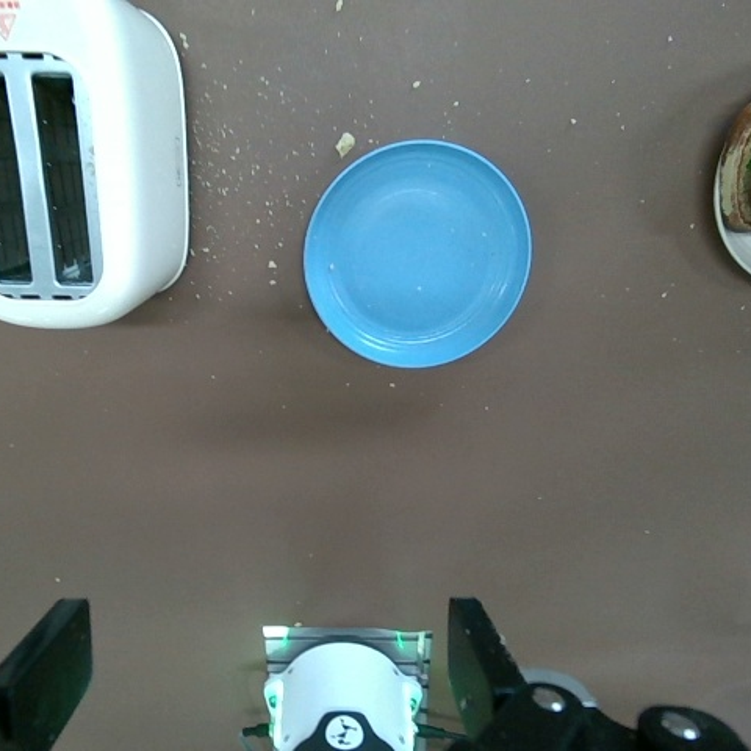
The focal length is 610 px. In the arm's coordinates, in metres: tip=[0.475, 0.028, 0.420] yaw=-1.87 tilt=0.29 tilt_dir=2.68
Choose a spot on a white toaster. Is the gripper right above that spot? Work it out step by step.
White toaster: at (52, 154)
Where the gripper would land: (319, 281)
Gap right in the image ≈ -0.171 m
Gap up in the image ≈ 0.115 m
Image right, in the arm's axes = (cos(yaw), sin(yaw)) = (cos(-1.87), sin(-1.87)) = (-0.295, -0.956)
Image up, in the arm's axes = (-sin(yaw), cos(yaw)) = (0.956, -0.295)
Move = gap right · image right + gap up · image up = -0.171 · (-0.295, -0.956) + 0.115 · (0.956, -0.295) = (0.160, 0.130) m
Goal = tip + move = (0.475, 0.028) + (0.160, 0.130) = (0.635, 0.158) m
Distance to move = √(0.160² + 0.130²) = 0.206 m
Lined up (within 0.02 m)? 0.206 ≥ 0.02, so no
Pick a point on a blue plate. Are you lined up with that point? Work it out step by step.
Blue plate: at (418, 251)
Where the gripper would land: (319, 281)
Gap right in the image ≈ 0.089 m
Gap up in the image ≈ 0.024 m
Image right, in the arm's axes = (cos(yaw), sin(yaw)) = (cos(-1.87), sin(-1.87)) = (-0.295, -0.956)
Image up, in the arm's axes = (-sin(yaw), cos(yaw)) = (0.956, -0.295)
Move = gap right · image right + gap up · image up = 0.089 · (-0.295, -0.956) + 0.024 · (0.956, -0.295) = (-0.003, -0.092) m
Goal = tip + move = (0.475, 0.028) + (-0.003, -0.092) = (0.472, -0.064) m
Distance to move = √((-0.003)² + (-0.092)²) = 0.092 m
Lined up (within 0.02 m)? 0.092 ≥ 0.02, so no
